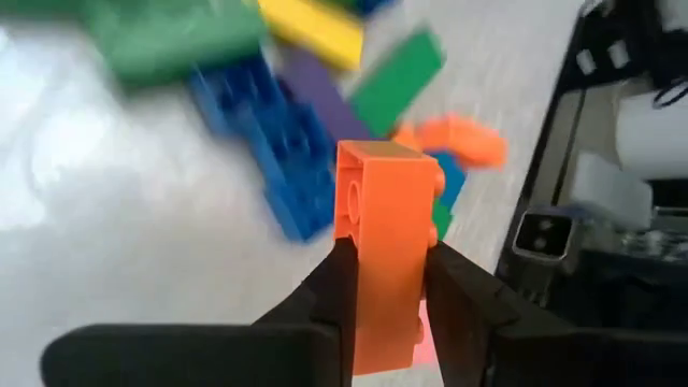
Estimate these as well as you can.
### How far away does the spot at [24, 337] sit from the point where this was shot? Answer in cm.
12.9cm

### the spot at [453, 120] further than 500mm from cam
no

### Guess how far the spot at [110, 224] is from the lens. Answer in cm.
14.4cm

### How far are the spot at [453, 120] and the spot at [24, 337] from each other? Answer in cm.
23.9cm

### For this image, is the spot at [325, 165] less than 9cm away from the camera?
no

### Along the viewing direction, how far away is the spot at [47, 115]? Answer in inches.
5.2in

